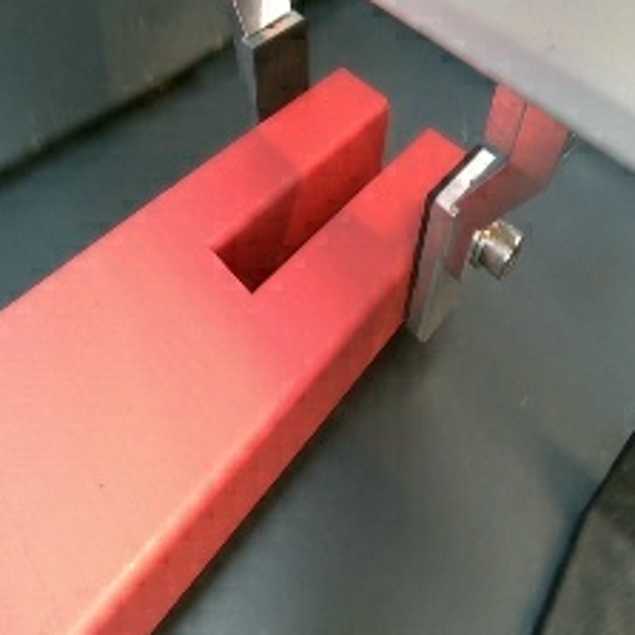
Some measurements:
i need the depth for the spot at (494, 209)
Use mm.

106

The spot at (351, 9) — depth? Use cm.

25.7

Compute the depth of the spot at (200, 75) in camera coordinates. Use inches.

8.6

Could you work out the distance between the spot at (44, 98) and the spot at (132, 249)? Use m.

0.099

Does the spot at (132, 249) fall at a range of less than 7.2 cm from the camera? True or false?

False.

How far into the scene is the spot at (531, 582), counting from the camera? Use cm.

11.3

